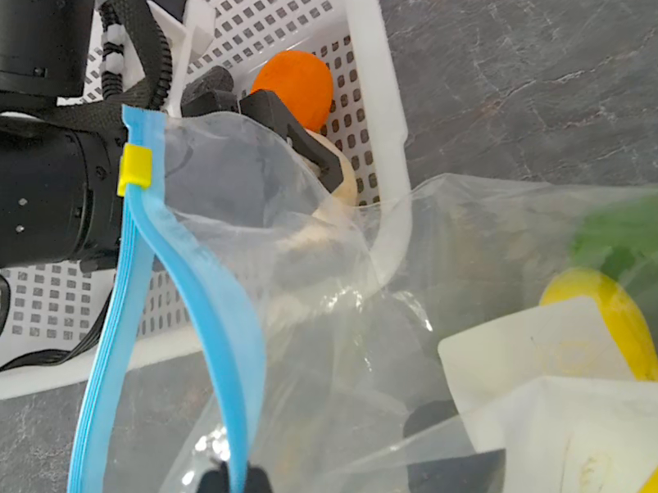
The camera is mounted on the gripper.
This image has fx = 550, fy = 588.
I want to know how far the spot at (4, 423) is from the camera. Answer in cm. about 50.3cm
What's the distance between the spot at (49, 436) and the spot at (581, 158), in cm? about 45.1cm
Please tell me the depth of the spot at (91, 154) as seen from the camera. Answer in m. about 0.183m
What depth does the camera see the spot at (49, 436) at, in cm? about 46.6cm
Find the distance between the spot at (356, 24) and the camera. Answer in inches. about 10.8in
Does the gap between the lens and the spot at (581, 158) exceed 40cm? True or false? false
